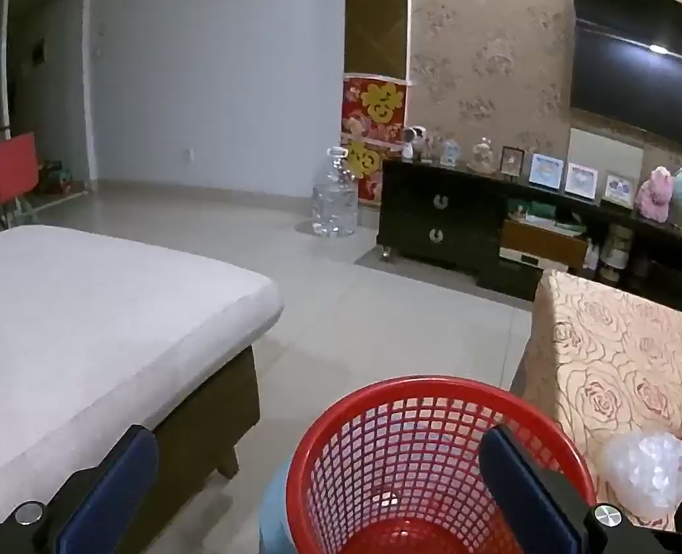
Query: What distance is pixel x=491, y=325 from the camera at? Use a full sentence.
Result: Along the camera's viewing axis, pixel x=491, y=325 is 131.4 cm out.
Query: Could you figure out which of pixel x=104, y=64 and pixel x=614, y=374 is farther away? Use a full sentence.
Result: Of pixel x=104, y=64 and pixel x=614, y=374, the one with the larger depth is pixel x=104, y=64.
Query: Let me check the distance from pixel x=511, y=374 to pixel x=104, y=64. Use a full sentence.
Result: The distance from pixel x=511, y=374 to pixel x=104, y=64 is 340.8 cm.
Query: What's the difference between how far pixel x=511, y=374 is and how far pixel x=82, y=438 is from the camera? Use a full sentence.
Result: Pixel x=511, y=374 is farther from the camera than pixel x=82, y=438 by 79.1 cm.
Query: Which is at a greater distance from the camera, pixel x=496, y=408 or pixel x=106, y=222? Use a full sentence.
Result: Ranking pixel x=496, y=408 and pixel x=106, y=222 by depth, the farther comes out as pixel x=106, y=222.
